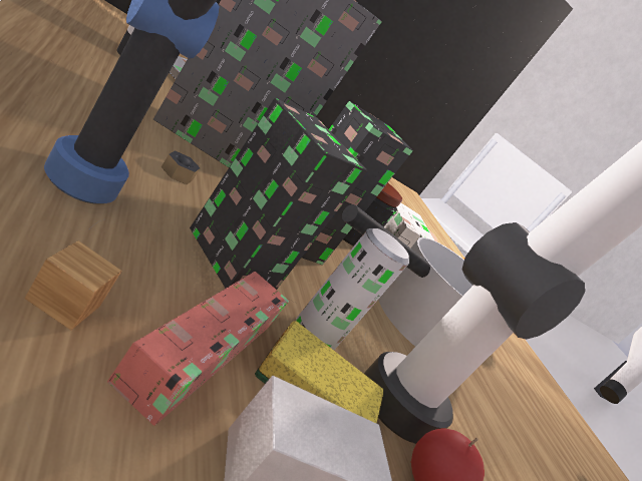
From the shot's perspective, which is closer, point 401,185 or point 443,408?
point 443,408

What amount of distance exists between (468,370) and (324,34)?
48.1 centimetres

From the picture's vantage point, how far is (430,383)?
0.533 metres

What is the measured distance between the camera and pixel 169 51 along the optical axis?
48.1 centimetres

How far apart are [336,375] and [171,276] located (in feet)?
0.589

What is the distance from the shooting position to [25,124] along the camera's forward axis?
57.2cm

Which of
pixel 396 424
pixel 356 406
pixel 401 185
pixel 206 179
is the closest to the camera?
pixel 356 406

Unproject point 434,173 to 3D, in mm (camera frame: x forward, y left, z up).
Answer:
(1547, -320, 188)

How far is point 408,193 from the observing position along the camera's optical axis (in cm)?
148.7

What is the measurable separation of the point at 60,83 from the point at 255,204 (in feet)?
1.154

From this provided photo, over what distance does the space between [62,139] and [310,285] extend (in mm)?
320

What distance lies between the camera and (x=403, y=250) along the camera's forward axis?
552 mm

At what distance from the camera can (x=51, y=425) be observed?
325 millimetres

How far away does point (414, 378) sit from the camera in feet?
1.770

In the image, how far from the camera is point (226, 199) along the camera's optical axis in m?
0.575

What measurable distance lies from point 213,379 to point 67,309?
0.124 metres

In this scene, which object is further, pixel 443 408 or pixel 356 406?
pixel 443 408

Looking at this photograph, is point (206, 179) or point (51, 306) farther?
point (206, 179)

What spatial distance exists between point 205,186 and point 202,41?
26.9 centimetres

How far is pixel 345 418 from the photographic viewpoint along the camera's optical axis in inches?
15.66

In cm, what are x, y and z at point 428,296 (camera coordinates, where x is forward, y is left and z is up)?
(71.2, -14.0, -7.2)

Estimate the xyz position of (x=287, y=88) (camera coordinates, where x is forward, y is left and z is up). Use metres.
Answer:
(0.778, 0.048, 0.215)

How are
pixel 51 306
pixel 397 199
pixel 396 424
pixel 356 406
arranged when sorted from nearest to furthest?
pixel 51 306 → pixel 356 406 → pixel 396 424 → pixel 397 199
